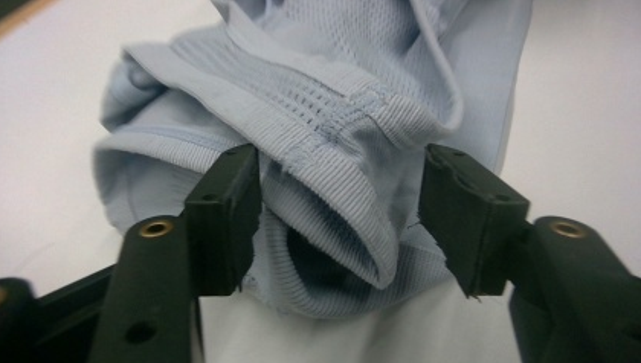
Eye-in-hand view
Give me the range from the camera to the point at (x=469, y=167).
A) 16.3 cm
B) 4.5 cm
C) 2.4 cm
D) 8.6 cm
D
Estimate the camera's range to the point at (x=560, y=145).
A) 8.2 cm
B) 14.9 cm
C) 27.2 cm
B
Give me the depth of the point at (x=171, y=20).
A) 15.6 cm
B) 26.8 cm
B
Check if the point at (x=531, y=176) is closer to camera than the point at (x=194, y=330).
A) Yes
B) No
B
The point at (x=554, y=209) or the point at (x=478, y=270), farther from camera?
A) the point at (x=478, y=270)
B) the point at (x=554, y=209)
B
what is distance between the point at (x=478, y=270) and the point at (x=171, y=20)
A) 29.2 cm
B) 62.1 cm
A
